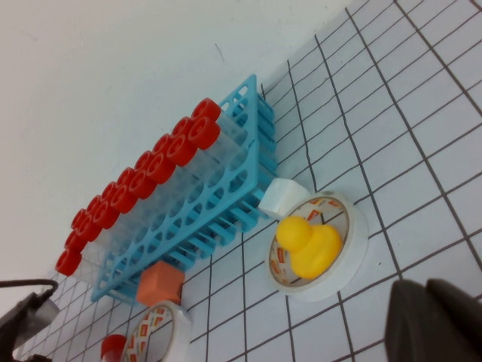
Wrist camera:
<question>How far are the orange cube at <161, 280> and the test tube at <206, 135> from each other? Answer in a sentence.</question>
<answer>The direct distance between the orange cube at <161, 280> and the test tube at <206, 135> works out to 15cm.</answer>
<question>What gripper opening do I need for the orange cube? Answer in a sentence.</question>
<answer>Edge to edge, the orange cube spans 4cm.</answer>
<question>The test tube at <206, 135>: how long? Answer in a sentence.</question>
<answer>The object referred to as the test tube at <206, 135> is roughly 6cm long.</answer>
<question>Which is nearer to us in this shot, the blue rack or the yellow duck? Answer in a sentence.</question>
<answer>Comparing the blue rack and the yellow duck, the smaller distance from the camera belongs to the yellow duck.</answer>
<question>How wide do my fingers need to spread to hold the test tube at <206, 135>? Answer in a sentence.</question>
<answer>To grasp the test tube at <206, 135>, the gripper must open about 2cm.</answer>
<question>How wide is the yellow duck, for grasping purposes? Answer in a sentence.</question>
<answer>Edge to edge, the yellow duck spans 4cm.</answer>
